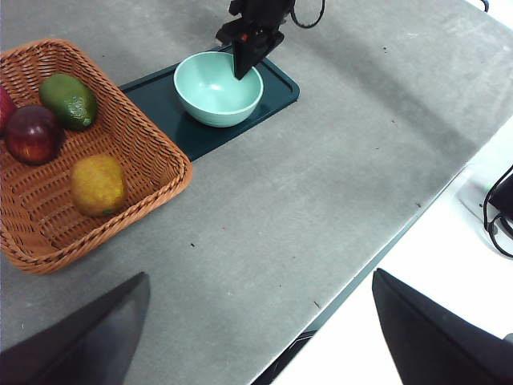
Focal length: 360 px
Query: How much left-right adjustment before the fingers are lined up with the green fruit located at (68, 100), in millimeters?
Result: It comes to 231 mm to the left.
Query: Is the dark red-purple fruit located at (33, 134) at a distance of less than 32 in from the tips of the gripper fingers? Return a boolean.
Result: true
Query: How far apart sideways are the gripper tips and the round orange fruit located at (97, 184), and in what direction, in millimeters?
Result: About 175 mm to the left.
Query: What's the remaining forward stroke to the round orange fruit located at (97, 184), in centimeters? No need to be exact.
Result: 26 cm along the approach axis.
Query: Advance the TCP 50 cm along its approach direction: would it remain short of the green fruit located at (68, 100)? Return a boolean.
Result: false
